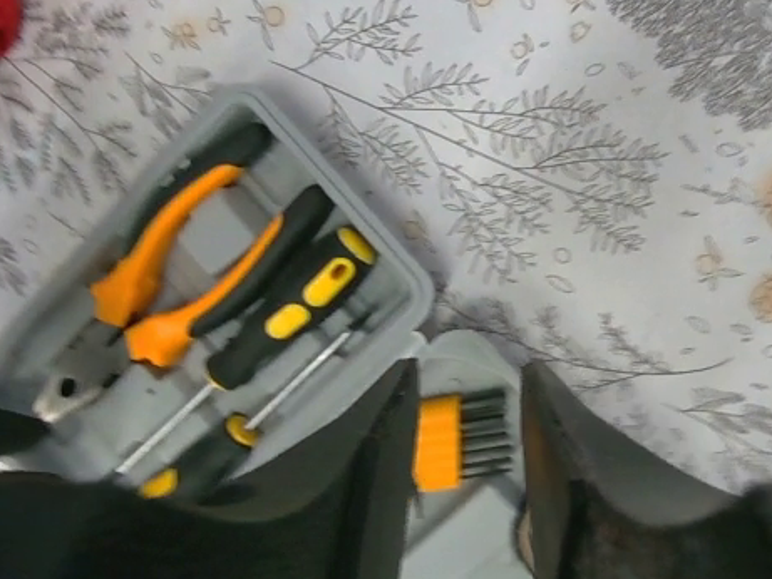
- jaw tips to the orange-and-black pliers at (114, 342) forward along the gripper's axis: 77 mm
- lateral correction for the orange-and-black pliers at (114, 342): 149 mm left
